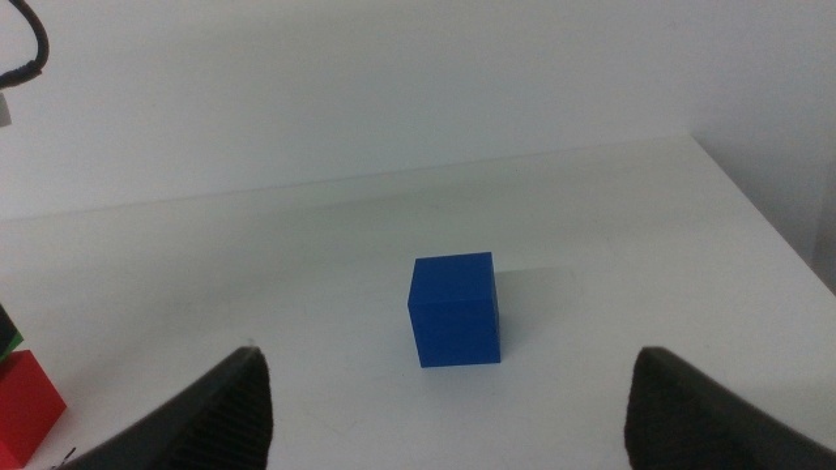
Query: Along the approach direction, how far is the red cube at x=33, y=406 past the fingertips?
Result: 19.9 centimetres
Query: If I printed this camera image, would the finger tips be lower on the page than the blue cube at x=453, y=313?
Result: yes
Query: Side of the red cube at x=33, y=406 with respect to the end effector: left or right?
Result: left
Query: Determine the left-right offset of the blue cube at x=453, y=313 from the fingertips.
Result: 1.3 centimetres to the right
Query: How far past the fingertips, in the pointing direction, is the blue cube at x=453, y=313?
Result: 20.2 centimetres
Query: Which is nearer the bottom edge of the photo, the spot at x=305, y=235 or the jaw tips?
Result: the jaw tips
